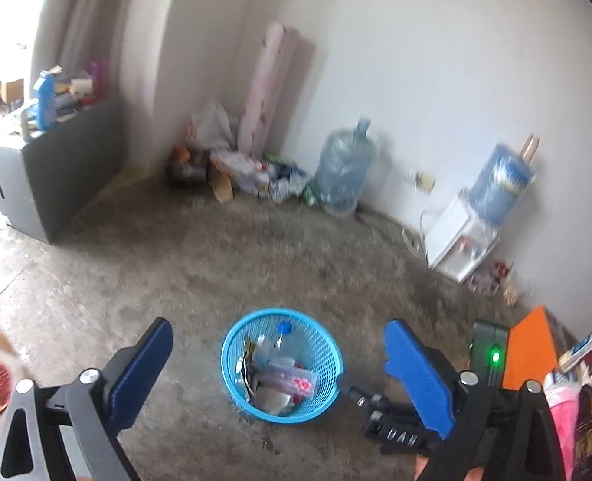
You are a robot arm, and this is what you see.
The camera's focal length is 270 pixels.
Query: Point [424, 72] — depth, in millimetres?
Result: I'd estimate 1034 mm.
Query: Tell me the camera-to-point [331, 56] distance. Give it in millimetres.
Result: I'd estimate 1125 mm.
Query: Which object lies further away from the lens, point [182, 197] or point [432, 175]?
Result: Farther: point [432, 175]
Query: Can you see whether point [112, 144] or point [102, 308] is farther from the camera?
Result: The more distant is point [112, 144].
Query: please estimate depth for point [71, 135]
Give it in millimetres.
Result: Around 629 mm.
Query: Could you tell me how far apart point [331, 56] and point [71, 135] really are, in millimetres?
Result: It's about 1217 mm.
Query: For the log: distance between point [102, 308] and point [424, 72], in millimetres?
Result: I get 1638 mm.
